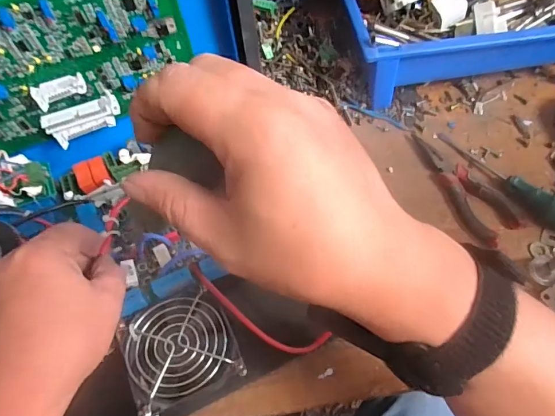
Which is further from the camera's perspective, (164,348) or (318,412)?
(318,412)

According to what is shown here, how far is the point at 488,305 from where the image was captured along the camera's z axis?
15.6 cm

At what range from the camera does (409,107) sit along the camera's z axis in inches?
19.77

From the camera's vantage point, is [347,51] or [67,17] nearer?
[67,17]

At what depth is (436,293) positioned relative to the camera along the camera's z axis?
0.504 feet

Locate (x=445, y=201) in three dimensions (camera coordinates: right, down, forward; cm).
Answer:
(18.5, -0.6, 42.7)

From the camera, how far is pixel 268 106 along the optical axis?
0.462 ft

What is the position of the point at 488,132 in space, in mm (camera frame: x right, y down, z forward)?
(258, -91, 475)

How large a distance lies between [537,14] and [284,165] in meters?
0.477

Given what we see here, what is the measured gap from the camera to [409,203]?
0.441 meters

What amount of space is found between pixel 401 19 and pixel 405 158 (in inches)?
6.66

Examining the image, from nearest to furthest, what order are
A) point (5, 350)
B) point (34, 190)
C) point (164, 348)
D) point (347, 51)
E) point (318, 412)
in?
point (5, 350)
point (164, 348)
point (34, 190)
point (347, 51)
point (318, 412)

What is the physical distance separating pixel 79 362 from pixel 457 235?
34.9 centimetres

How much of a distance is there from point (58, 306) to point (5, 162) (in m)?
0.193

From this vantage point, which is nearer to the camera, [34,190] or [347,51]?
[34,190]

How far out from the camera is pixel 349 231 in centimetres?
14.6

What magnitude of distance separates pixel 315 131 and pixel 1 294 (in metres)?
0.202

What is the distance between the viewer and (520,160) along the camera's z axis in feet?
1.460

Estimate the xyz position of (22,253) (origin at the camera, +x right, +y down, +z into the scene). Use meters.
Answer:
(-0.143, 0.027, 0.248)

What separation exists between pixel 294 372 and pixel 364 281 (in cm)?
23.2

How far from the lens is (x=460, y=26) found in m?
0.436

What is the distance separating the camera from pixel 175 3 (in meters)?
0.354

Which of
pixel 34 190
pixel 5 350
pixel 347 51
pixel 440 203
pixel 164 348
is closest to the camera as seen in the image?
pixel 5 350
